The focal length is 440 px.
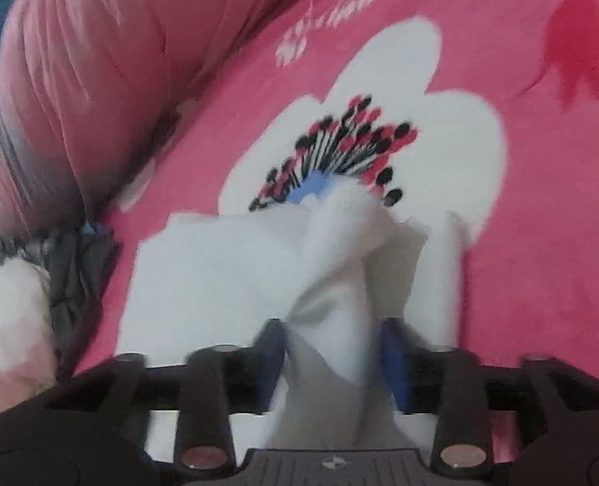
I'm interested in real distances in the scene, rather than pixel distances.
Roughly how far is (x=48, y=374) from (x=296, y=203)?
0.403 metres

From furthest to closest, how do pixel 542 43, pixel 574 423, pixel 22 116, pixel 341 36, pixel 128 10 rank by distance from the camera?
pixel 22 116
pixel 128 10
pixel 341 36
pixel 542 43
pixel 574 423

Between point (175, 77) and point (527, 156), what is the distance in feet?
1.426

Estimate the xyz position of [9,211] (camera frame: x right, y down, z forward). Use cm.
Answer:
(-41.3, -4.0, 53.5)

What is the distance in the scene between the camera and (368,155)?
0.226 metres

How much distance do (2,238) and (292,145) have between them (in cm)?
51.9

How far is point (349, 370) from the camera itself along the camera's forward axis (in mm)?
127

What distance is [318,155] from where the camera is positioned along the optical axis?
26.0cm

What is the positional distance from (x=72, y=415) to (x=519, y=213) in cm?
14.9

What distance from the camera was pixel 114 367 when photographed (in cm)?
8.4

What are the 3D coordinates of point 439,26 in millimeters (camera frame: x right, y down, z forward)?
(81, -128, 231)

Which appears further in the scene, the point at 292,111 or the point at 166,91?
the point at 166,91

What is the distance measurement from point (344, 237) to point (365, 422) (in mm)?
58

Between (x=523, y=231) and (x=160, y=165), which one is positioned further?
(x=160, y=165)

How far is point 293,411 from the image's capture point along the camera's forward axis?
0.126 meters

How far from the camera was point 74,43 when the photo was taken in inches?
15.22

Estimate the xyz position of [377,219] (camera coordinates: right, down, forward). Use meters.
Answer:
(0.024, -0.007, 0.136)

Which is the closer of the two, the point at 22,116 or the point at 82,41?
the point at 82,41

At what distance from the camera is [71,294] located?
455 mm

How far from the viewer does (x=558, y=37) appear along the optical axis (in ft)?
0.536

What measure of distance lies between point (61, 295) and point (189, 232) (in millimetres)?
354

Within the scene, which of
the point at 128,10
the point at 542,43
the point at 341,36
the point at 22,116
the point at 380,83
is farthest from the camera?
the point at 22,116

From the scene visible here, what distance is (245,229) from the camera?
0.587ft
